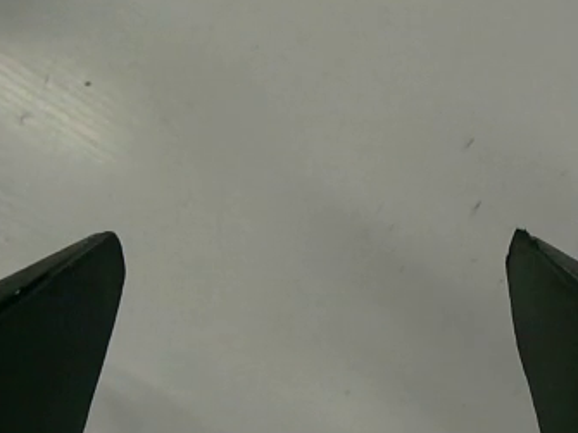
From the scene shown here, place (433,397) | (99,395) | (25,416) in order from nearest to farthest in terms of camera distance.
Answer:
(25,416) < (99,395) < (433,397)

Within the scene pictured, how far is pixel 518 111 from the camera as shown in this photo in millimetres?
386

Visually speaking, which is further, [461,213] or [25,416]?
[461,213]

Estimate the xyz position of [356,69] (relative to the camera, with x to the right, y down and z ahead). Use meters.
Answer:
(0.037, -0.082, 0.371)

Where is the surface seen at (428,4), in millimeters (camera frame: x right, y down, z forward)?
(81, -123, 382)

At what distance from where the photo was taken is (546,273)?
12.0 cm

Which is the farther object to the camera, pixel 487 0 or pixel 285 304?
pixel 487 0

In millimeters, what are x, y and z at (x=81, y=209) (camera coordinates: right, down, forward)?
(-101, -4, 341)

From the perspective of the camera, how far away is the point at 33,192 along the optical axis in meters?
0.337

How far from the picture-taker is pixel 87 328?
0.134 m

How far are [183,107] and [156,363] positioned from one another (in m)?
0.128

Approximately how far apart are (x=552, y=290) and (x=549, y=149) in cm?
29.6

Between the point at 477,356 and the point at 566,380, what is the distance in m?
0.269

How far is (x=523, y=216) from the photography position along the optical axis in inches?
14.99

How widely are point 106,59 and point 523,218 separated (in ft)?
0.800

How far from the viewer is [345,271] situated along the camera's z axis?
360 millimetres

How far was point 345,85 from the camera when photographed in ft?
1.210

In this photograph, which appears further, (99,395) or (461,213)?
(461,213)

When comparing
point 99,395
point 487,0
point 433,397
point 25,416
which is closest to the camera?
point 25,416

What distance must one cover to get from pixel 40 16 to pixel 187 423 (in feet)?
0.707

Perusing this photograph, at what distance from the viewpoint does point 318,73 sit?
0.367 metres

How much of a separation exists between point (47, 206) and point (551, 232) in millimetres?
272

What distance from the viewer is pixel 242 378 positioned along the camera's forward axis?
347 millimetres
